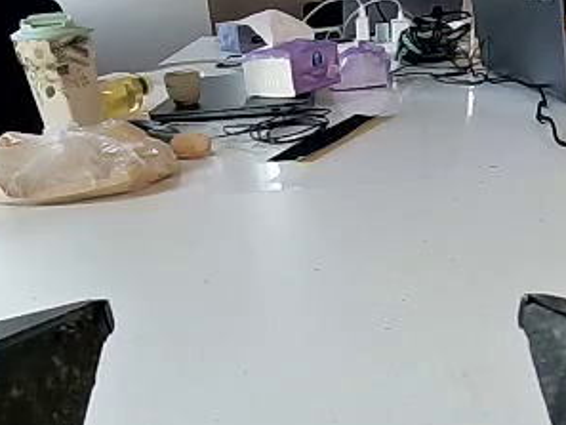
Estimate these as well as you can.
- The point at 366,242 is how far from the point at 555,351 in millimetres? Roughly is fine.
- around 348 millimetres
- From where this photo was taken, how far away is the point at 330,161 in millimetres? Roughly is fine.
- around 640 millimetres
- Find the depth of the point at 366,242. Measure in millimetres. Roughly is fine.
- around 430 millimetres
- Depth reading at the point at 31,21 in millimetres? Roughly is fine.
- around 734 millimetres
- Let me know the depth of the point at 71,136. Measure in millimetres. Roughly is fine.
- around 614 millimetres
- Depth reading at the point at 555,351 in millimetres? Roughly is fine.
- around 83 millimetres
